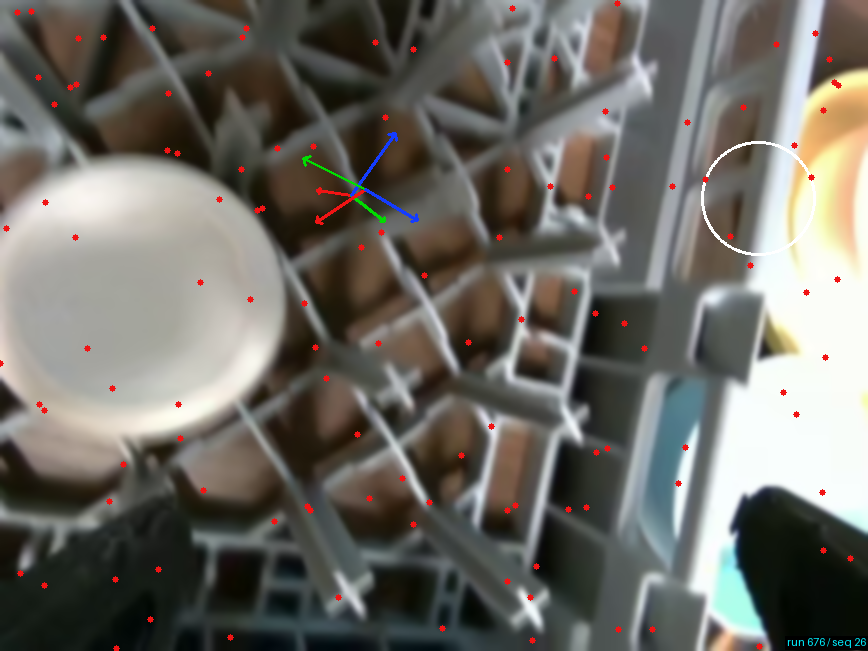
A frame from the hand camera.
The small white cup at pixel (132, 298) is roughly 6 centimeters across.
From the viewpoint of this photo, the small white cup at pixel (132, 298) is 13 centimeters away.
